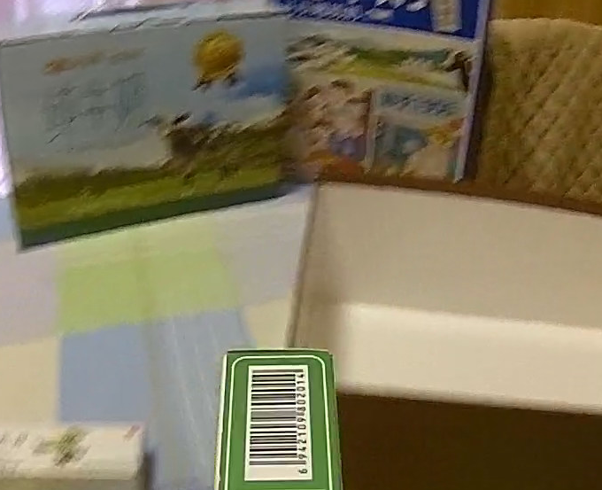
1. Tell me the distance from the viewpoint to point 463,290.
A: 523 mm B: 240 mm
A
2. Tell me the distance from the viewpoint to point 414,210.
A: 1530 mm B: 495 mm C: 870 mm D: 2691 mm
B
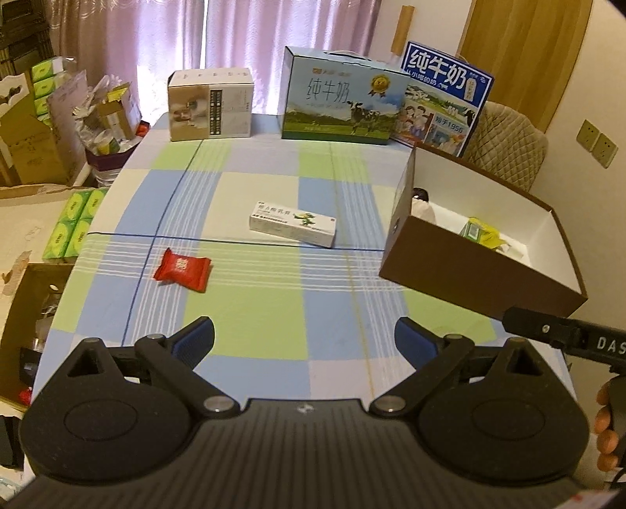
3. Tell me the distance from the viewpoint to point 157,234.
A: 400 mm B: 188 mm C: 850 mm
A
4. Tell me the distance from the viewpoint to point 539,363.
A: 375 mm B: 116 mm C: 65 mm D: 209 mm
C
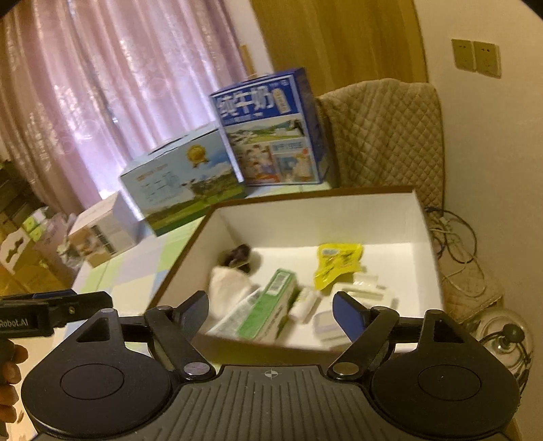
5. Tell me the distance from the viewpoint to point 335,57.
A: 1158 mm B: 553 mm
B
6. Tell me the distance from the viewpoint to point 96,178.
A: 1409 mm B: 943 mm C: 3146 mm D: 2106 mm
A
